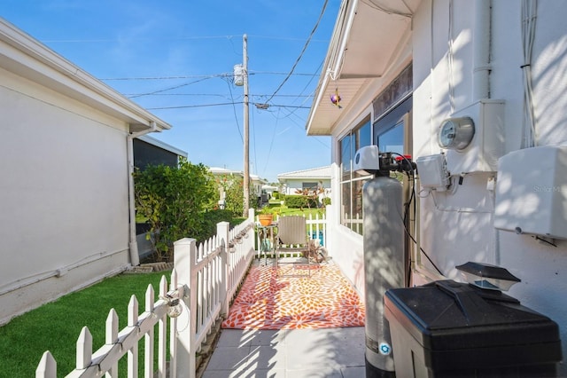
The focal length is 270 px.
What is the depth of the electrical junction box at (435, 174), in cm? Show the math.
Edge pixels: (439, 153), (439, 191)
Physical size: about 25.5 cm
Size in the image = 191 - 153 = 38 px
Depth = focal length * physical size / size in the image = 270 * 25.5 / 38 = 181.2 cm
